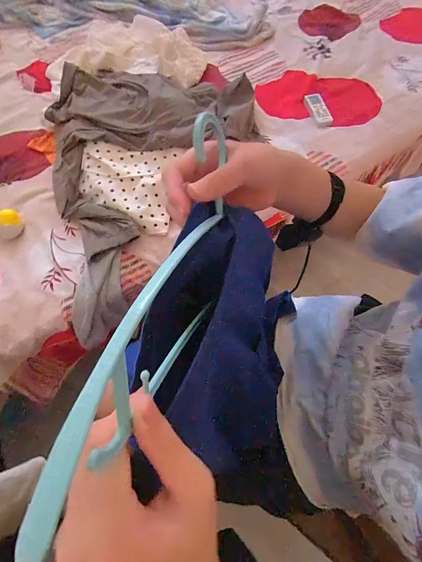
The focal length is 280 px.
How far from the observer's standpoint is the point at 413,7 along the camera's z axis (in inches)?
37.25

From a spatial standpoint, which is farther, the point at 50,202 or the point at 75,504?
the point at 50,202

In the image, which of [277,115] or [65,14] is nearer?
[277,115]

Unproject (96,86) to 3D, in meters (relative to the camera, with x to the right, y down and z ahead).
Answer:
(-0.301, -0.514, 0.696)

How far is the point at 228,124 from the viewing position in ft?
2.394

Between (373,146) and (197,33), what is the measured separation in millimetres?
755

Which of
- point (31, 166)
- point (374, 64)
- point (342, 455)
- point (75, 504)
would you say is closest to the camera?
point (75, 504)

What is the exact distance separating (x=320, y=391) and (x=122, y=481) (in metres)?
0.328

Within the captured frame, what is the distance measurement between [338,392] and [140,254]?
18.55 inches

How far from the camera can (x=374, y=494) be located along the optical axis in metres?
0.294

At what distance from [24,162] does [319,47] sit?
1.037m

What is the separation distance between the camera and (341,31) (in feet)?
3.049

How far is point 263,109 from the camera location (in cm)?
78.8

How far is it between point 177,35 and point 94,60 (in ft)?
0.984

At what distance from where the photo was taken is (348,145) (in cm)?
77.1

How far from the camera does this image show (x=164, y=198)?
654 mm

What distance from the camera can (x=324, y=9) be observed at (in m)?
0.981

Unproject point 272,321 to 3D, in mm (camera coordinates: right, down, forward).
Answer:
(104, 66, 469)

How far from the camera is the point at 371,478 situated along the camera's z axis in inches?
12.02

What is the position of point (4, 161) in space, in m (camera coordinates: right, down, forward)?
(-0.577, -0.338, 0.761)

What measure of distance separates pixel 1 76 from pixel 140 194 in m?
0.836

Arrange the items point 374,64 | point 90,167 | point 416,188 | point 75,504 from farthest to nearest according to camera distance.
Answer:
point 374,64, point 90,167, point 416,188, point 75,504

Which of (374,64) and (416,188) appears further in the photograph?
(374,64)
